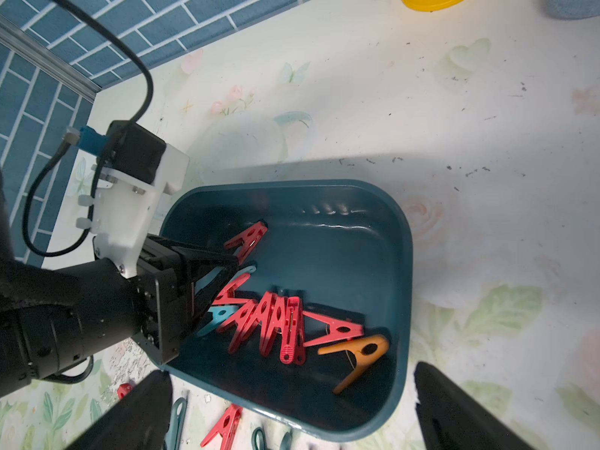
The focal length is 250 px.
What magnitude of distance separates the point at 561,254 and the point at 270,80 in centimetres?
35.6

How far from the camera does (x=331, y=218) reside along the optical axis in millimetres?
257

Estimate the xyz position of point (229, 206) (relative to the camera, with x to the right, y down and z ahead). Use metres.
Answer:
(-0.080, -0.019, 0.284)

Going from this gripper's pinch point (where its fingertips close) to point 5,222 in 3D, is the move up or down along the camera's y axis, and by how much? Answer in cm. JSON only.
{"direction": "up", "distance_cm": 5.5}

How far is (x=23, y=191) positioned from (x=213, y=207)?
0.53 m

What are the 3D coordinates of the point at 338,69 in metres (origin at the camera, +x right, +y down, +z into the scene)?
(0.047, -0.177, 0.320)

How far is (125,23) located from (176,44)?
0.09 meters

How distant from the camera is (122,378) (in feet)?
1.04

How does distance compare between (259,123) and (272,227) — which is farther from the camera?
(259,123)

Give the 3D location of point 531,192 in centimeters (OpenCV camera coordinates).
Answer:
(18.1, -2.4, 20.9)

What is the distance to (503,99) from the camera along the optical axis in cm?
23.7

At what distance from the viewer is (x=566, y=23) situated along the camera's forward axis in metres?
0.24

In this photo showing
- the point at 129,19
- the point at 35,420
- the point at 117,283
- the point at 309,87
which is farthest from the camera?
the point at 129,19

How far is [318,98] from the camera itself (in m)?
0.32

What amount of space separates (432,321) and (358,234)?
0.09m

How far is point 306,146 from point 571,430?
11.81 inches

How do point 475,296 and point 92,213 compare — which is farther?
point 475,296

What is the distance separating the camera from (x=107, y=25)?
1.516ft

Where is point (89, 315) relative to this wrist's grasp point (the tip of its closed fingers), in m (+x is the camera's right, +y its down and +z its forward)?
(-0.112, -0.007, 0.039)

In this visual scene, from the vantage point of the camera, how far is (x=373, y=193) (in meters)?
0.19

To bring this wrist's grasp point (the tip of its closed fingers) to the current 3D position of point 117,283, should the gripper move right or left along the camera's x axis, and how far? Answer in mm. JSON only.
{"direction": "left", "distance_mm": 107}

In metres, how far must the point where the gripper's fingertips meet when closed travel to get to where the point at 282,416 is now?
0.10

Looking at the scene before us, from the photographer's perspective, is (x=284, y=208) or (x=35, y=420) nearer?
(x=284, y=208)

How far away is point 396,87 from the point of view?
282 mm

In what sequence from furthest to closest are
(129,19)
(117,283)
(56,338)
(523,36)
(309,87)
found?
(129,19)
(309,87)
(523,36)
(117,283)
(56,338)

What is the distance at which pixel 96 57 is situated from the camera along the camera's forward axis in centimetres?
52.7

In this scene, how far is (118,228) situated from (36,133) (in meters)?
0.61
